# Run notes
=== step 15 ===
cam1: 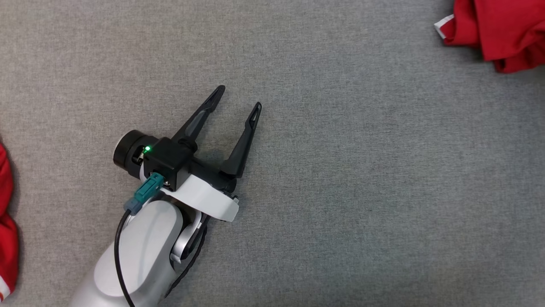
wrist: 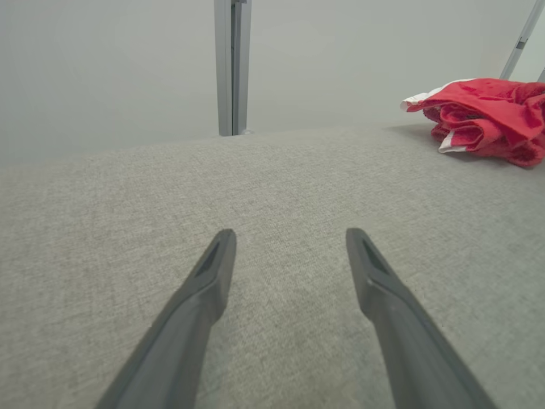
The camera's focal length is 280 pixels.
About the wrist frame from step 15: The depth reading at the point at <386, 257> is 13.7cm.
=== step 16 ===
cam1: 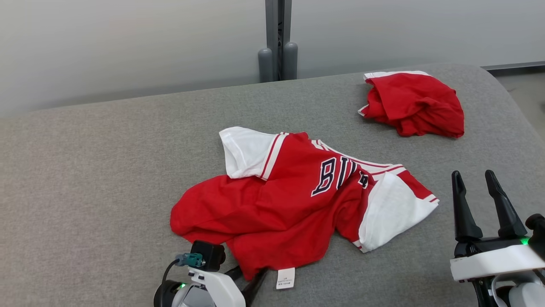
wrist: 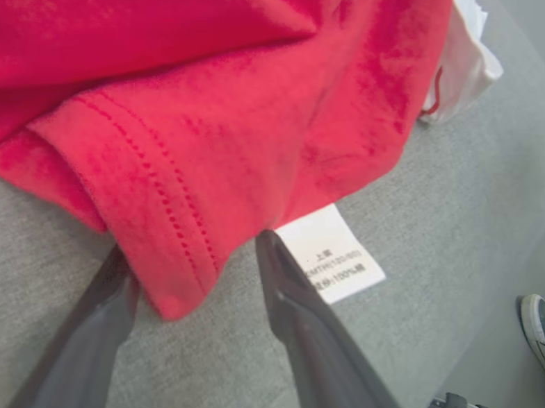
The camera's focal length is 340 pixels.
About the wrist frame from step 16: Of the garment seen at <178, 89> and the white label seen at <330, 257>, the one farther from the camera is the white label.
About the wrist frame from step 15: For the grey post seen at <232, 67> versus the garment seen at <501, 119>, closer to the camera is the garment.
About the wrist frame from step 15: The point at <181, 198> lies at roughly 17.4cm from the camera.
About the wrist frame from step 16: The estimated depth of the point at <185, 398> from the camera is 9.6cm.
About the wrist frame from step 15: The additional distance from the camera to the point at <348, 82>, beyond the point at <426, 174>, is 45.2cm.
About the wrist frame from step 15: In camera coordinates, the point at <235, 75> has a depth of 54.7cm.
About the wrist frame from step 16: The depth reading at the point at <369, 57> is 13.7cm.
